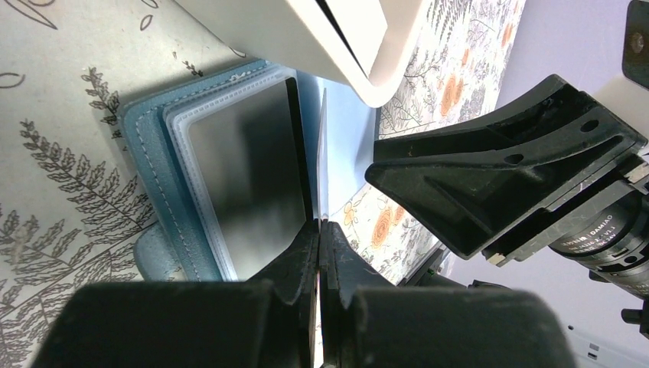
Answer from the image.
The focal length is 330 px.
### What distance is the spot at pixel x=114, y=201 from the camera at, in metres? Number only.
0.10

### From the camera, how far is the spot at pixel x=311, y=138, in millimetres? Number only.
155

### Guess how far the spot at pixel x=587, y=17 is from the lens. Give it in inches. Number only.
23

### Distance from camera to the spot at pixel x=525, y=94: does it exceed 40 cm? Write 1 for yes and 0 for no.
0

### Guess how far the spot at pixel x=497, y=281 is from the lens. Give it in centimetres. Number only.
74

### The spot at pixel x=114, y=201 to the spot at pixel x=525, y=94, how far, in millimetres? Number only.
220

